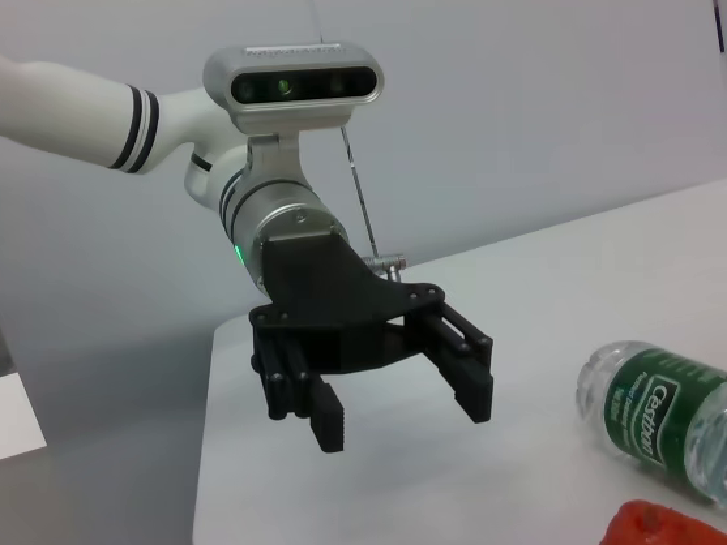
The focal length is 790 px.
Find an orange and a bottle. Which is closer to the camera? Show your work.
Orange: pixel (668, 530), depth ≈ 29.5 cm
Bottle: pixel (662, 412), depth ≈ 38.9 cm
Depths: 29.5 < 38.9
Answer: orange
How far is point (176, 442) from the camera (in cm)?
90.4
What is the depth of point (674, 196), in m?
0.860
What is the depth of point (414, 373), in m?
0.612
